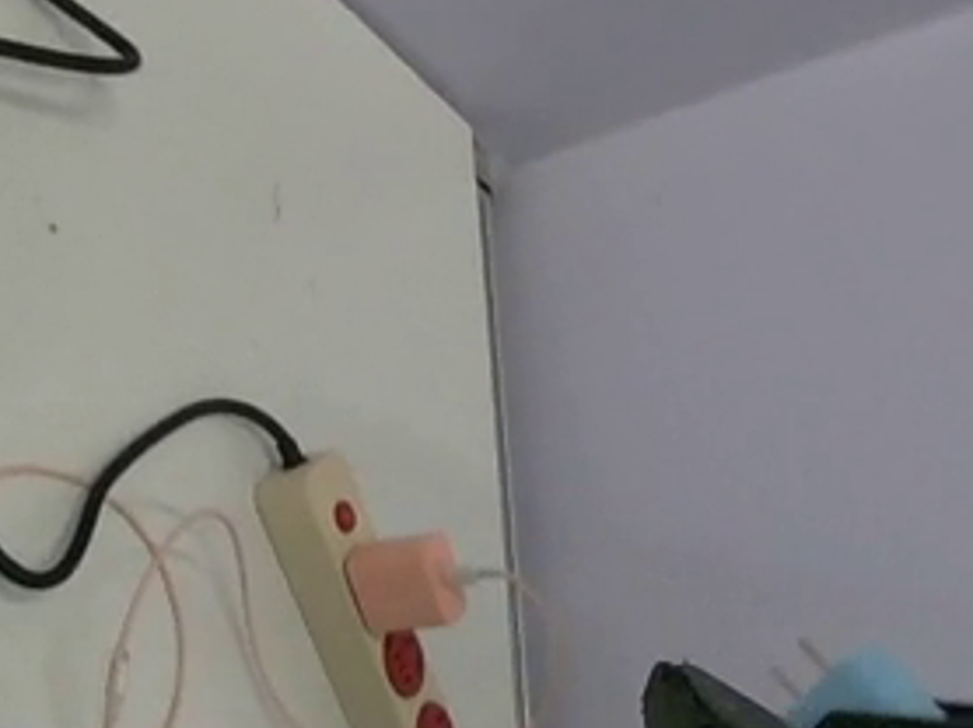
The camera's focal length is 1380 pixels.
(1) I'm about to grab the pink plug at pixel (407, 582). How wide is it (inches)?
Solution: 1.9
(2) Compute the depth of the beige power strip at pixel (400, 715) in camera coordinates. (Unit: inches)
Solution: 26.4
